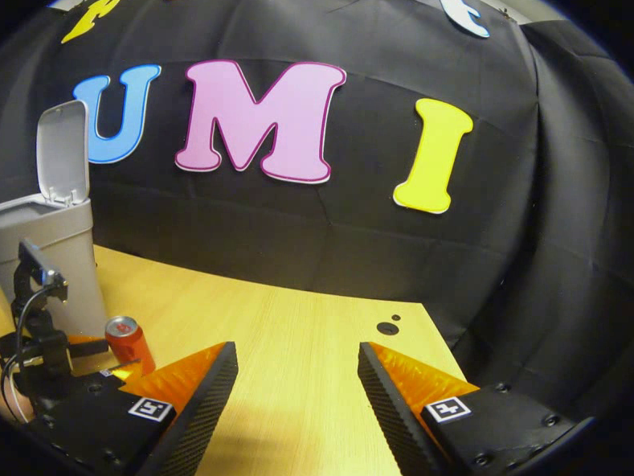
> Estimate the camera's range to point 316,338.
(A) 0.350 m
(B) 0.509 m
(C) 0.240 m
(B) 0.509 m
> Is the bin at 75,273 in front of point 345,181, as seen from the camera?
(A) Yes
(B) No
(A) Yes
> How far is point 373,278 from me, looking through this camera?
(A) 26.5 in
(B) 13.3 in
(A) 26.5 in
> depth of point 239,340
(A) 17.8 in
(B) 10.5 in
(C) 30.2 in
(A) 17.8 in
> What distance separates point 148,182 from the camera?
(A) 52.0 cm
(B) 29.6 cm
(A) 52.0 cm
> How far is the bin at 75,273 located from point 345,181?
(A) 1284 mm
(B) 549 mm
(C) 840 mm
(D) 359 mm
(B) 549 mm
